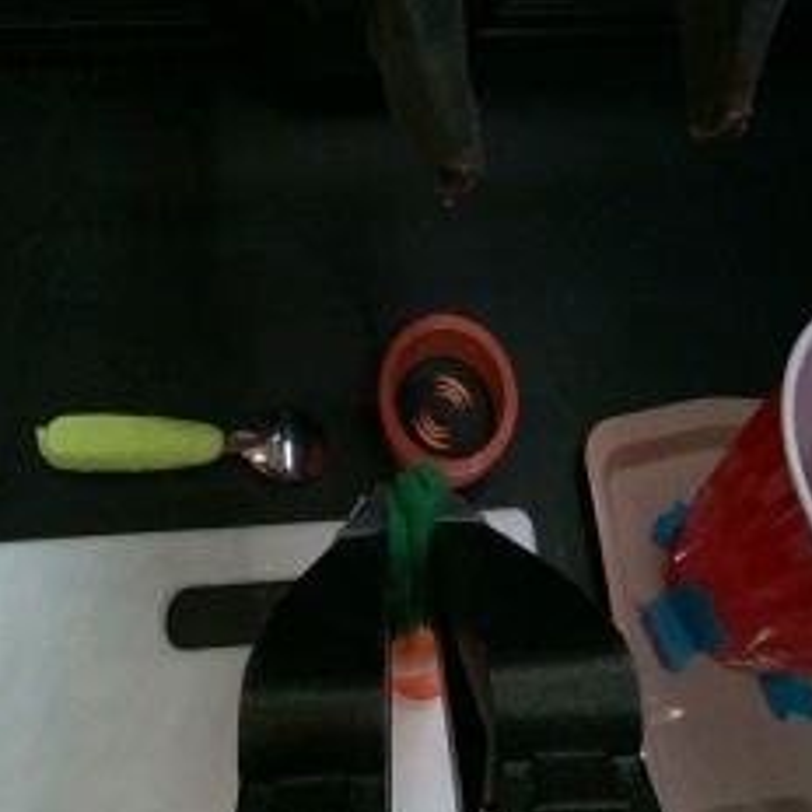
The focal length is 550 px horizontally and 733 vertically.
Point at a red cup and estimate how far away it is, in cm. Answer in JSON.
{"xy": [754, 537], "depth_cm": 19.7}
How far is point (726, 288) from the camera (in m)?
0.33
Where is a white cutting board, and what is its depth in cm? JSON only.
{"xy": [75, 747], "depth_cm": 23.4}
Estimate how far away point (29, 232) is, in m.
0.33
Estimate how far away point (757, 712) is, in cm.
24.9
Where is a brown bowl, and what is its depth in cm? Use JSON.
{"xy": [463, 376], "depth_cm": 28.9}
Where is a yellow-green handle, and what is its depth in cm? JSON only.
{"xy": [85, 442], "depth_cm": 26.7}
